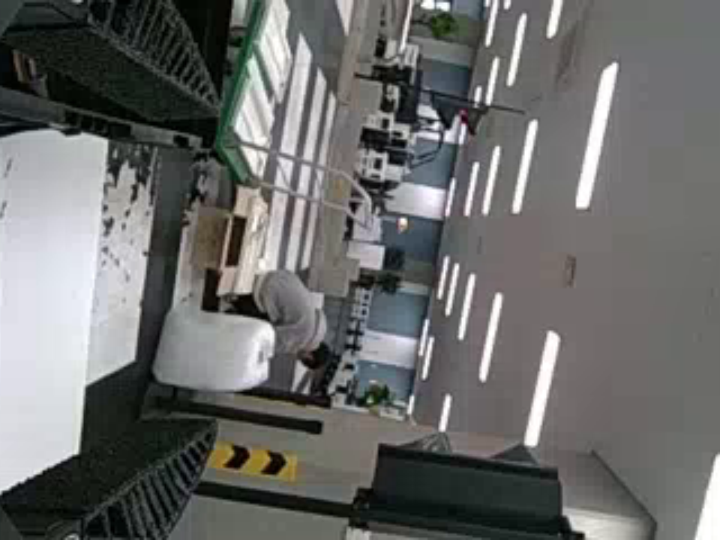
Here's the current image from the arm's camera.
quick q: the point at <538, 460> under 2.2 meters from the cam? (yes/no)
=> no
Given 5 meters, is the point at <682, 491> nearer the camera than that? (yes/no)
=> yes
Looking from the camera, how much further away is the point at <478, 320> than the point at <345, 86>?
=> 1.28 meters
Please report the distance between the lens and the point at <606, 345>.
=> 3.34 meters
please estimate depth for the point at <556, 136>
=> 5.48 meters
Please tell me the depth of the point at <572, 374> as seen from the camera.
=> 3.83 meters
The point at <682, 491> is how far from the point at <538, 460>?
=> 0.86 meters
